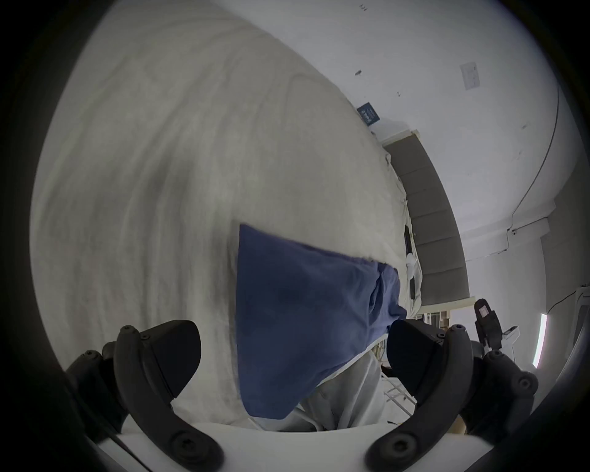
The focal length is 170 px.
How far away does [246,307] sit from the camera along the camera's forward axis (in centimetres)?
13.2

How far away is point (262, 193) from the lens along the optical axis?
176mm

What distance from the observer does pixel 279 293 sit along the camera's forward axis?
0.487 ft

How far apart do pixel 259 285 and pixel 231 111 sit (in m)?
0.20

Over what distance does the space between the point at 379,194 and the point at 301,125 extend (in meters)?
0.40

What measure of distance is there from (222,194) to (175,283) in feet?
0.28

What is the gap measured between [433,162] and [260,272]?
192.9 centimetres

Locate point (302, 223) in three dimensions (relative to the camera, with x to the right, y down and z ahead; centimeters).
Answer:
(0.8, -1.6, 21.3)

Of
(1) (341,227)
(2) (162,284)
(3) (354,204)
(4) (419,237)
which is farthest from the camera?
(4) (419,237)

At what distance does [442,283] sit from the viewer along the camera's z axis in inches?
25.27

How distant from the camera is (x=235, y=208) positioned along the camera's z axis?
5.88 inches

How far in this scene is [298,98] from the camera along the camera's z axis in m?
0.29

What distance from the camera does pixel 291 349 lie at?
14.2 cm

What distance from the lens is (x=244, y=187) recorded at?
0.524 feet

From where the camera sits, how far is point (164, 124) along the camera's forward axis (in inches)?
4.08

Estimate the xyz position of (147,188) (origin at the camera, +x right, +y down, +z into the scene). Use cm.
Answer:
(-10.8, -3.5, 9.4)

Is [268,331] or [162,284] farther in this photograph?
[268,331]

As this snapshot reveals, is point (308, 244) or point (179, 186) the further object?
point (308, 244)

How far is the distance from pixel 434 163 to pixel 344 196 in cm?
170.7

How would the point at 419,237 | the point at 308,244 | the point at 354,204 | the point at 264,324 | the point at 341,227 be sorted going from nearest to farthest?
the point at 264,324
the point at 308,244
the point at 341,227
the point at 354,204
the point at 419,237

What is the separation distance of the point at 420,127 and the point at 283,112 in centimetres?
136.4

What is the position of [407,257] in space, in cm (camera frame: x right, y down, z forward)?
(50.7, 9.5, 68.8)

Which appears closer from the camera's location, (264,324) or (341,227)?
(264,324)
